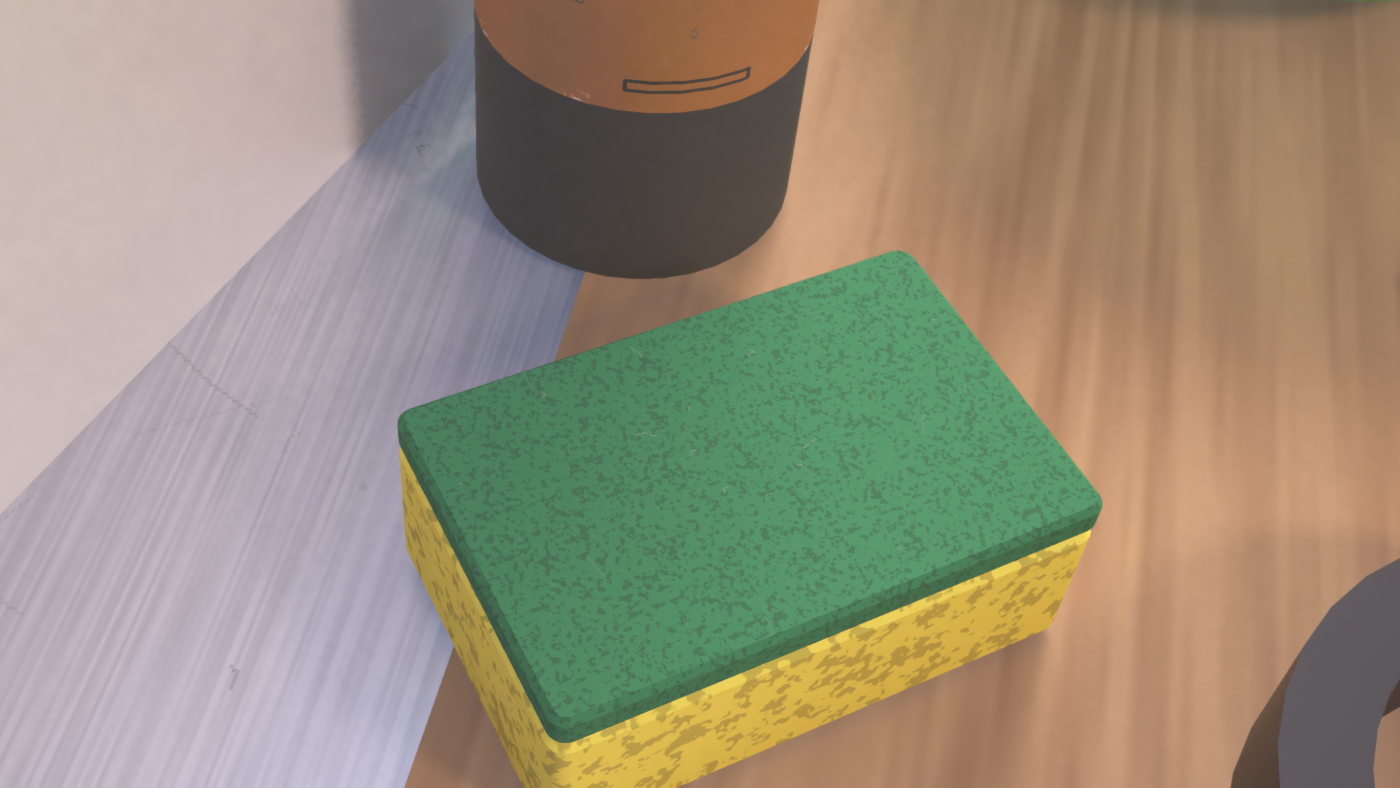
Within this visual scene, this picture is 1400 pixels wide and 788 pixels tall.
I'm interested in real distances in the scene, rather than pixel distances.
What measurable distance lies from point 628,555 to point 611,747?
0.086ft

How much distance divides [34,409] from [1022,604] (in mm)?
156

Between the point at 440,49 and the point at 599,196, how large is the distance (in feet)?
0.225

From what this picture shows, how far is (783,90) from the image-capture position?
0.310 meters

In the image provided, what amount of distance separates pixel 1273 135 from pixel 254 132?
203 mm

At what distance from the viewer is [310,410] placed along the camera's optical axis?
0.305 m

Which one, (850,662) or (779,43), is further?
(779,43)

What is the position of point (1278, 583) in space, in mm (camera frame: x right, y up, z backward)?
(95, -31, -297)

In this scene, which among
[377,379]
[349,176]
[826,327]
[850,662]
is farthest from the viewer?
[349,176]

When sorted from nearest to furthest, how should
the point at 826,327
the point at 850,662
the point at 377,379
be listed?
the point at 850,662 → the point at 826,327 → the point at 377,379

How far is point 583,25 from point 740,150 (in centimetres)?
4.0

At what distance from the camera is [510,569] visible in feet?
0.806

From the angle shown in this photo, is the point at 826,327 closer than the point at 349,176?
Yes

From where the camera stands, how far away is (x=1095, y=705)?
27.9 centimetres

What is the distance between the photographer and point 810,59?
0.372m

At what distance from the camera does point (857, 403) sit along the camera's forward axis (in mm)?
270

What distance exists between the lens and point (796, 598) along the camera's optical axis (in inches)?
9.71

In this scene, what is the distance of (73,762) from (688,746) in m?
0.089

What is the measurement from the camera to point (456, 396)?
26.4 cm

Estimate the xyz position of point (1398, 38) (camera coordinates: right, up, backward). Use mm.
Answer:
(152, 77, -394)

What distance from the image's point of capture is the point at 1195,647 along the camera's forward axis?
0.944ft

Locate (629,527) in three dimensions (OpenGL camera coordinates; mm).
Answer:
(-10, -19, -252)
